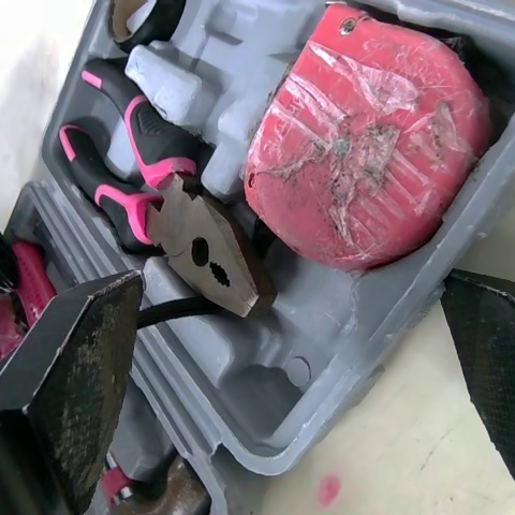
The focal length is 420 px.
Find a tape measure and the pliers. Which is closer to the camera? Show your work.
Tape measure: pixel (367, 151), depth ≈ 9.1 cm
Pliers: pixel (173, 215), depth ≈ 13.4 cm
Compare the depths: 9.1 < 13.4
Answer: tape measure
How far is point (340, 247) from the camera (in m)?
0.094
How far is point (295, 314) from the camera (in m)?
0.119
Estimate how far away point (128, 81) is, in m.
0.160
